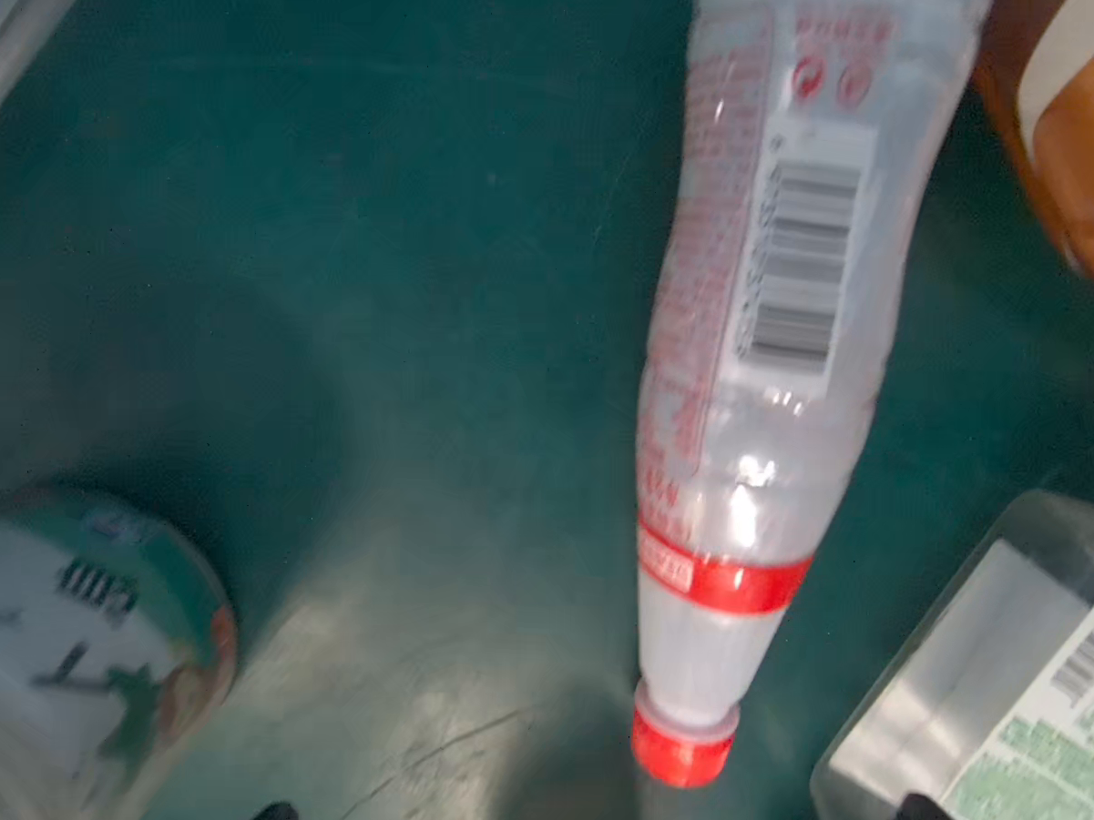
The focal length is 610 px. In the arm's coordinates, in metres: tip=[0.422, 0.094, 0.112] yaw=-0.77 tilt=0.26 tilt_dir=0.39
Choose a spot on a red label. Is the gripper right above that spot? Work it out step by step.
Red label: pixel (746, 591)
Spot straight below the gripper: (553, 562)
Error right in the picture ≈ 0.043 m
Error up in the picture ≈ 0.010 m, after correcting for the viewing angle (in raw pixels, the point is below the landing spot)
Picture right, in the arm's axes = (cos(yaw), sin(yaw)) = (cos(-0.77), sin(-0.77)) = (0.718, -0.696)
Picture up, in the arm's axes = (-sin(yaw), cos(yaw)) = (0.696, 0.718)
Move = error right × picture right + error up × picture up = 0.043 × (0.718, -0.696) + 0.010 × (0.696, 0.718) = (0.038, -0.023) m
Target = tip + move = (0.422, 0.094) + (0.038, -0.023) = (0.460, 0.071) m
Distance to move = √(0.038² + (-0.023)²) = 0.044 m
Lined up (within 0.02 m)? 0.044 ≥ 0.02, so no
